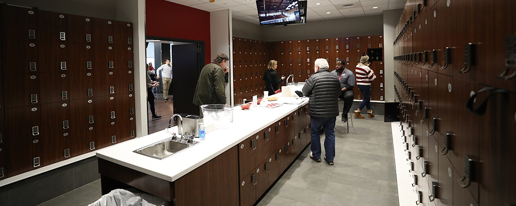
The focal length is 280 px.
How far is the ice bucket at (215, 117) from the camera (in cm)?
302.0
